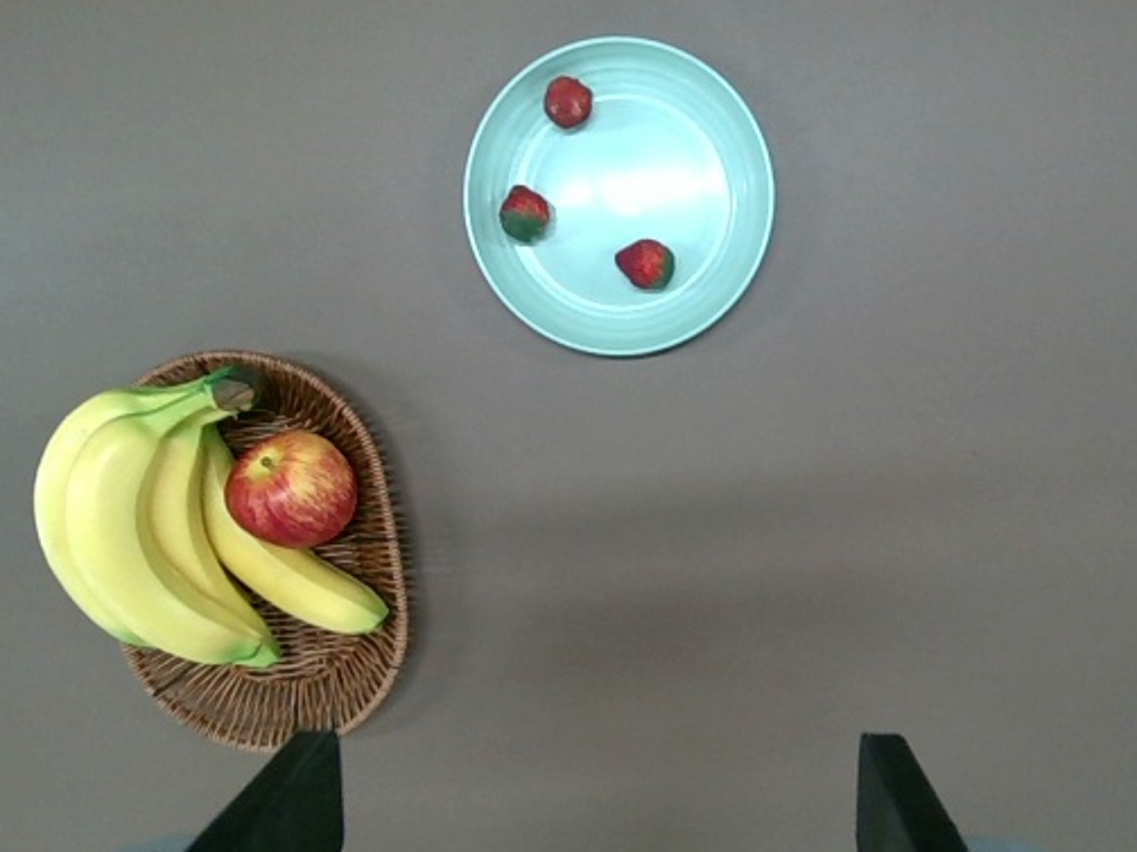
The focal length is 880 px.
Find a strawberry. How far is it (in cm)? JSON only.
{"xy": [643, 263], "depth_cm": 55.5}
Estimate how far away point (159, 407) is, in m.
0.518
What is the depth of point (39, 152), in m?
0.587
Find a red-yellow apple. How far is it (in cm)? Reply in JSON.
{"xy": [292, 496], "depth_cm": 53.8}
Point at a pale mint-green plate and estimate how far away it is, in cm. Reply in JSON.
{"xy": [667, 163], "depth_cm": 56.7}
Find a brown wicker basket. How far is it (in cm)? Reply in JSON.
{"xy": [331, 681], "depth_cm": 61.4}
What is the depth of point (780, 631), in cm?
61.5
